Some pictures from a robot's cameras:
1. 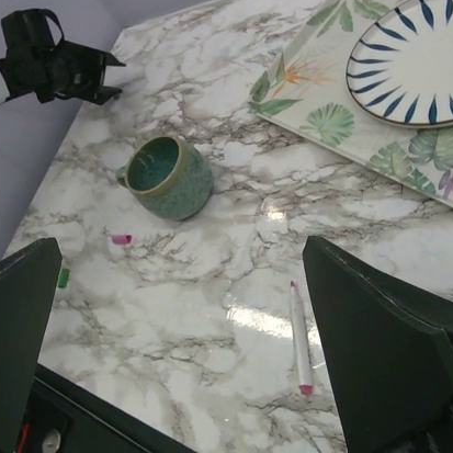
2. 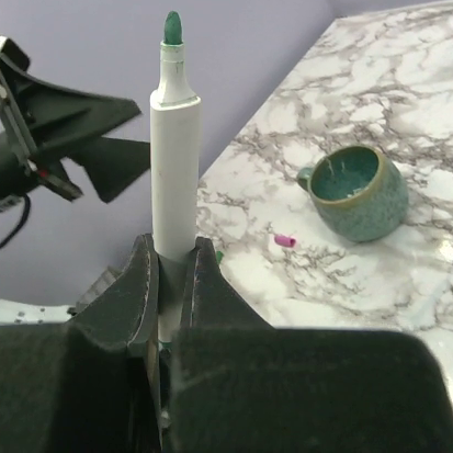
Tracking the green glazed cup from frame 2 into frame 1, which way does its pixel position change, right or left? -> Left
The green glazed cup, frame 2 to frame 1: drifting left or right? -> Left
